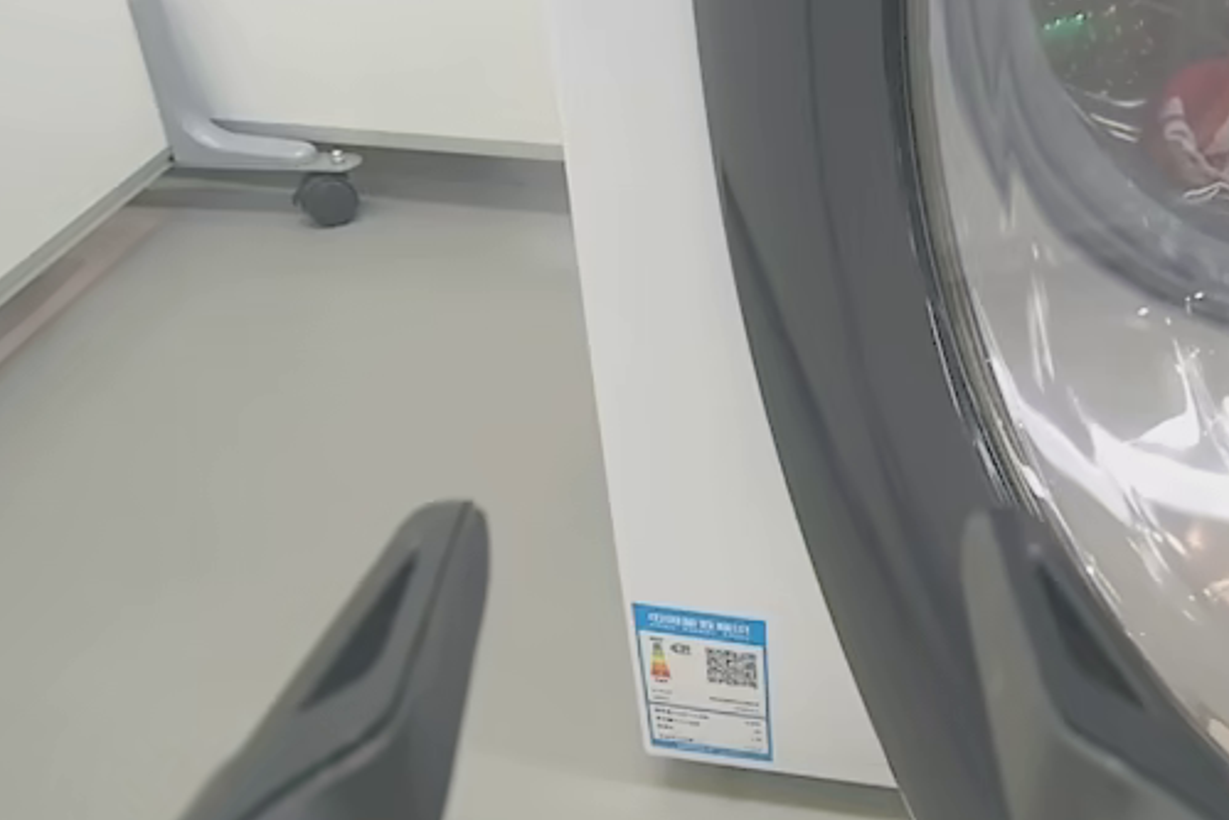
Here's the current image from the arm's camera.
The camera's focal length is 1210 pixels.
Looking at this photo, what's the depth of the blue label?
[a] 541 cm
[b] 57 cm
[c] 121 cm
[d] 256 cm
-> b
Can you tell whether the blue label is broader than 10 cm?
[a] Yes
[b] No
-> b
